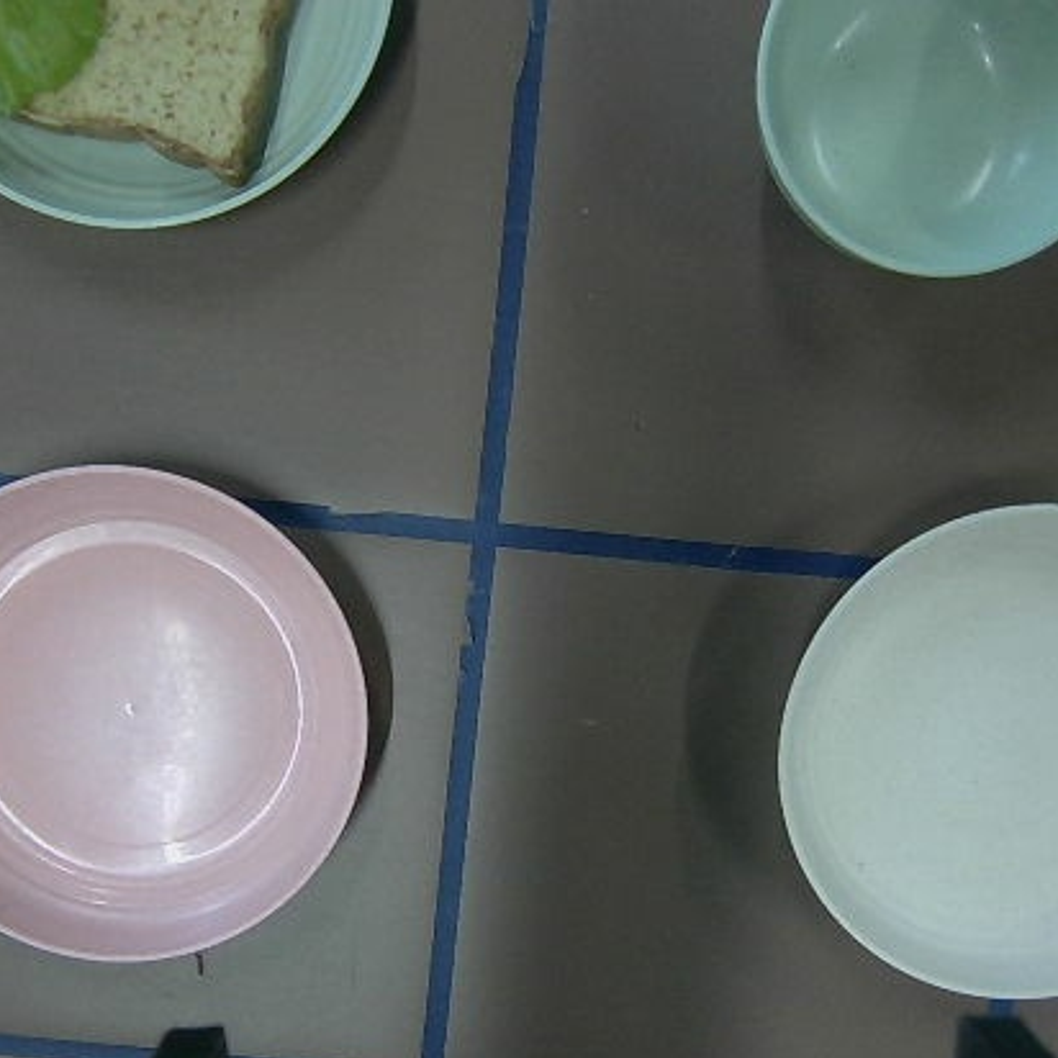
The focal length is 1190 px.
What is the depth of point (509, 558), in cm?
49.3
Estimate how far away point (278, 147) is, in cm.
46.4
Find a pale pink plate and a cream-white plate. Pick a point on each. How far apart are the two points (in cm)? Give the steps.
Pale pink plate: at (116, 712), depth ~ 50.1 cm
Cream-white plate: at (1031, 748), depth ~ 49.5 cm
Gap across the image ~ 38.2 cm
Depth gap = 50.1 - 49.5 = 0.6 cm
Total distance = sqrt(gap across the image**2 + depth gap**2) = sqrt(38.2**2 + 0.6**2) = 38.2 cm
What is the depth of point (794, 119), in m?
0.454
